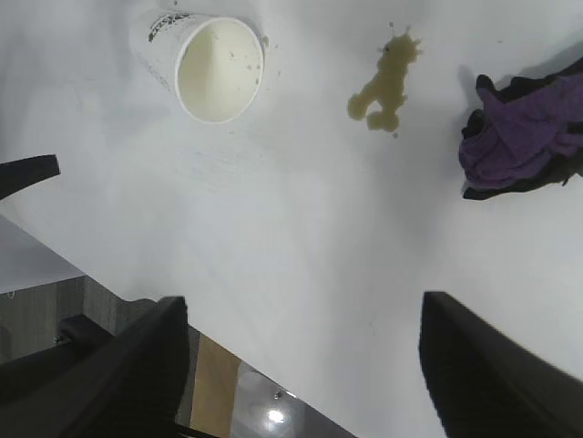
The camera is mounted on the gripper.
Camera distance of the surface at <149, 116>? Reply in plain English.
Estimated at 507 mm.
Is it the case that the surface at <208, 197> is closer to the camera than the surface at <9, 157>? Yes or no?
Yes
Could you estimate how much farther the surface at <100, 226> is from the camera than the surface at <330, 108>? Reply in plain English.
The gap is 209 mm.
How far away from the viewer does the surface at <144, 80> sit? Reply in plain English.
The depth is 509 mm.
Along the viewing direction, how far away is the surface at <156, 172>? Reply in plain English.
507 mm.
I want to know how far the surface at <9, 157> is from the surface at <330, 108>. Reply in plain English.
Just about 566 mm.
